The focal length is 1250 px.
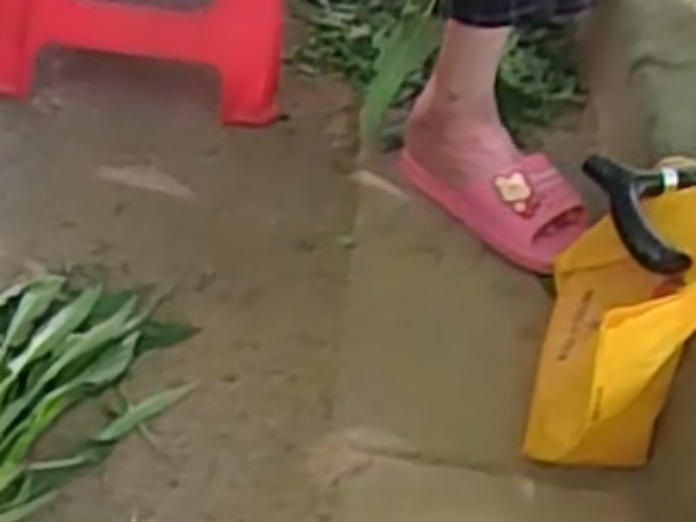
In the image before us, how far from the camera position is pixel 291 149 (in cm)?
126.1

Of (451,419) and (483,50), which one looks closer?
(451,419)

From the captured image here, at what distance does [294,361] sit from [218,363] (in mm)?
63

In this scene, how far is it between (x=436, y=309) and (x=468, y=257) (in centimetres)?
8.8

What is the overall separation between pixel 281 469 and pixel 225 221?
0.952 ft

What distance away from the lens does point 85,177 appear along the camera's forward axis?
1170mm

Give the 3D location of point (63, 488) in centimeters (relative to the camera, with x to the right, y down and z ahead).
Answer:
(-20.5, 16.4, 88.8)

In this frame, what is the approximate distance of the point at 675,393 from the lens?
95.1cm

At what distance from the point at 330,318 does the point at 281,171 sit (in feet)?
0.694

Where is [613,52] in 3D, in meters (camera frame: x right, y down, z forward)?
(0.270, -0.212, 1.289)

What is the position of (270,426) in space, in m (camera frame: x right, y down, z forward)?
(-0.061, 0.130, 0.975)

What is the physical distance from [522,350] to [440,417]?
0.402ft

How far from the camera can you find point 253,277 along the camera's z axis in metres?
1.101

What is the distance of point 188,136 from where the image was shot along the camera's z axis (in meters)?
1.212

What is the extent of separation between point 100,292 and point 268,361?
0.507 feet

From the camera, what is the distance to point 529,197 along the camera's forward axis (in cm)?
115.2

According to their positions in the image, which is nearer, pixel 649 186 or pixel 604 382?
pixel 604 382

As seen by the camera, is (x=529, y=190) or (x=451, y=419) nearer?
(x=451, y=419)

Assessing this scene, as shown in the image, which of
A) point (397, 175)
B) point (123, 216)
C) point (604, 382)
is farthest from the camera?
point (397, 175)

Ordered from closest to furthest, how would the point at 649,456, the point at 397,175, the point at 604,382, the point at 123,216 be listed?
the point at 604,382, the point at 649,456, the point at 123,216, the point at 397,175

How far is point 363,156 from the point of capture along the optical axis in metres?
1.274

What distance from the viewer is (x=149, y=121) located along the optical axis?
1228 millimetres

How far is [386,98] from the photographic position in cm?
129.2
